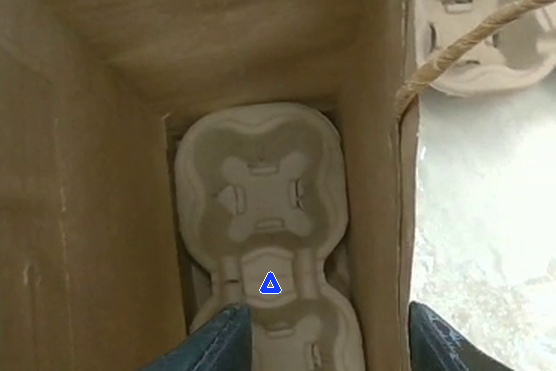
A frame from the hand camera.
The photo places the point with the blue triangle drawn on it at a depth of 14.4 in.
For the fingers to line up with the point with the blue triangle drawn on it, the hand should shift 1.5 in to the left.
